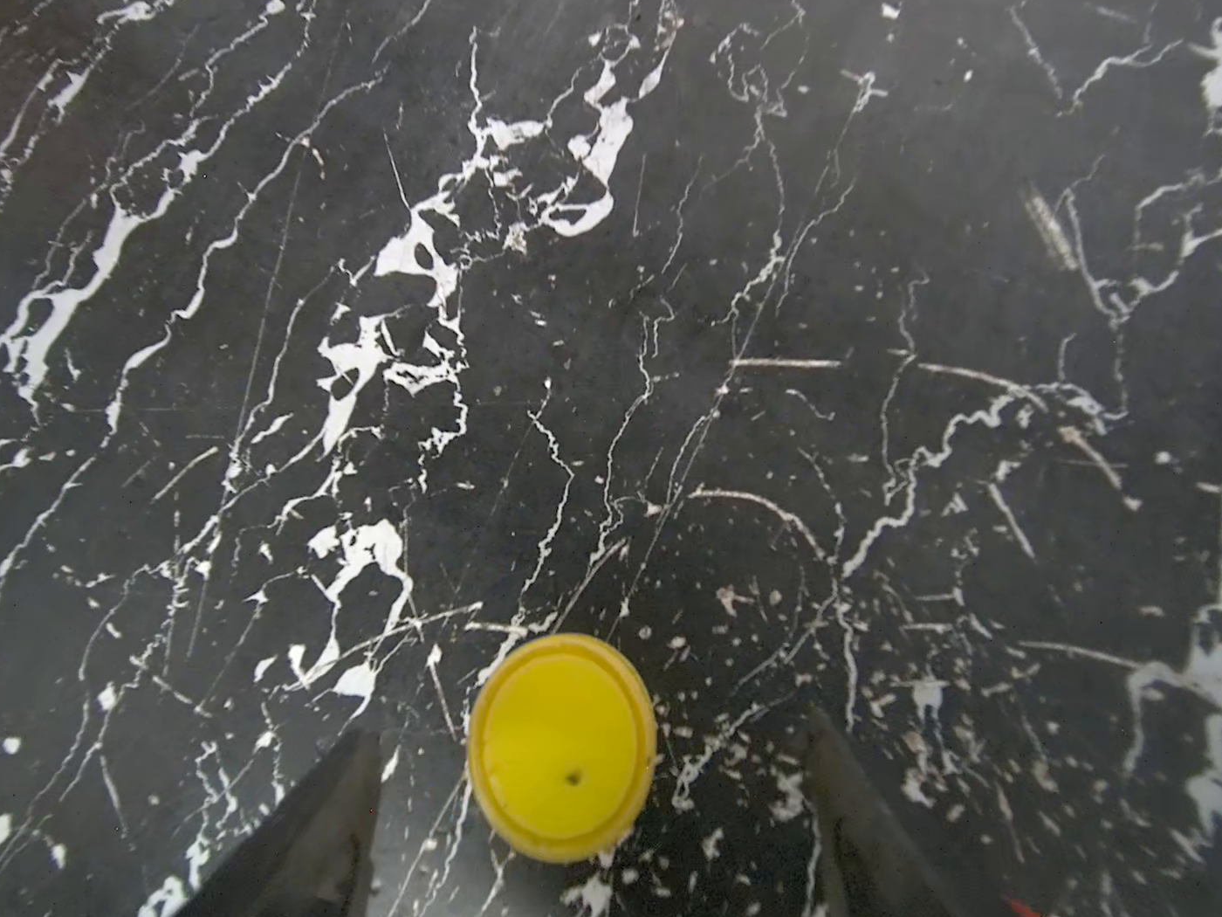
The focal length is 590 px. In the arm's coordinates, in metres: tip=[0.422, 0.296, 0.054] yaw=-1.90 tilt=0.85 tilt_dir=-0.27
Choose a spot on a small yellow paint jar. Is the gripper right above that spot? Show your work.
Small yellow paint jar: at (561, 746)
Where the gripper would land: (602, 753)
Offset right in the image ≈ -0.008 m
Offset up in the image ≈ 0.001 m
Image right, in the arm's axes = (cos(yaw), sin(yaw)) = (cos(-1.90), sin(-1.90)) = (-0.323, -0.946)
Image up, in the arm's axes = (-sin(yaw), cos(yaw)) = (0.946, -0.323)
Move = offset right · image right + offset up · image up = -0.008 · (-0.323, -0.946) + 0.001 · (0.946, -0.323) = (0.004, 0.007) m
Target = tip + move = (0.422, 0.296) + (0.004, 0.007) = (0.426, 0.303) m
Length of the move = √(0.004² + 0.007²) = 0.008 m
Lined up (within 0.02 m)? 0.008 < 0.02, so yes
